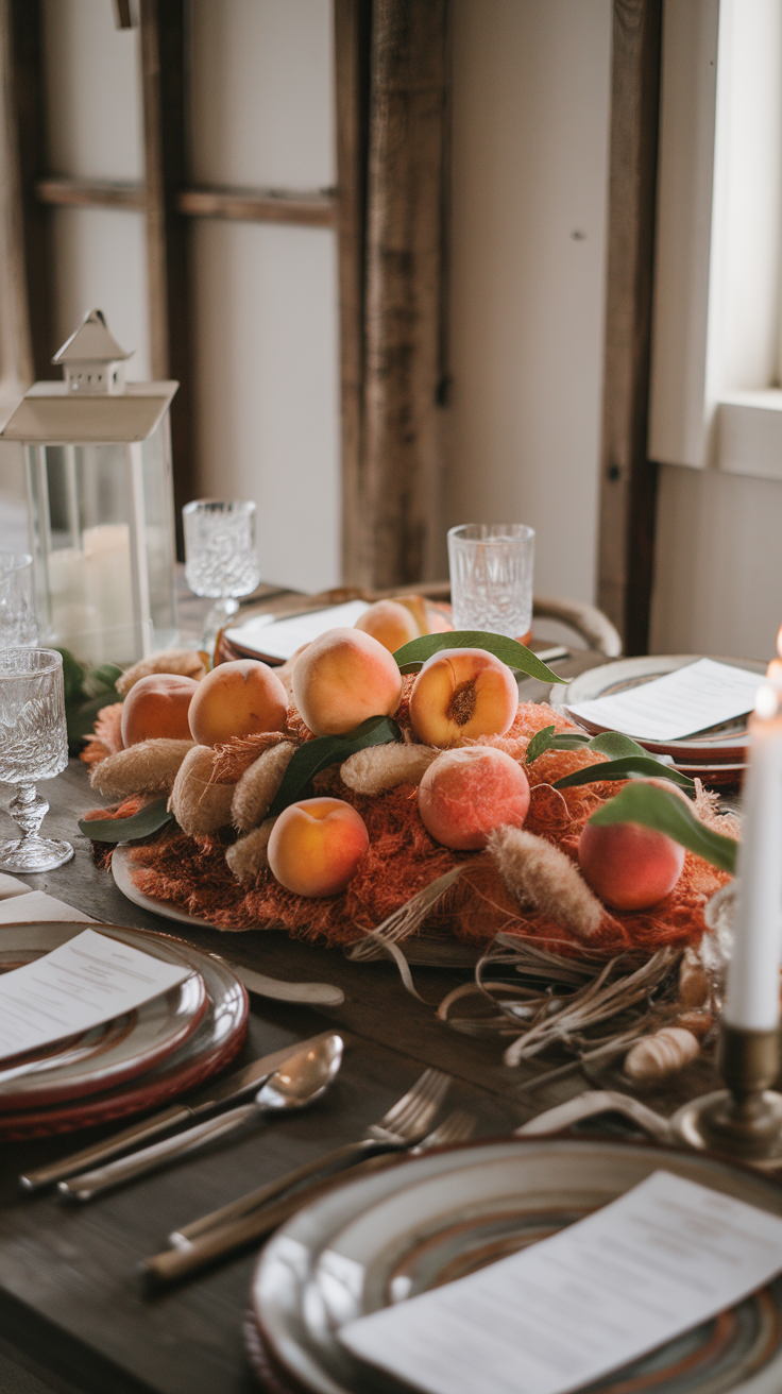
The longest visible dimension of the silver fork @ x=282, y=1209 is 0.18 meters.
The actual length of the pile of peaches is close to 0.38 meters.
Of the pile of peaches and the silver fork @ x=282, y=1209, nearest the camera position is the silver fork.
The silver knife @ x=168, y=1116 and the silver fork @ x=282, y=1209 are 0.11 meters apart.
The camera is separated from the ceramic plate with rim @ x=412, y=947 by 1.26 meters.
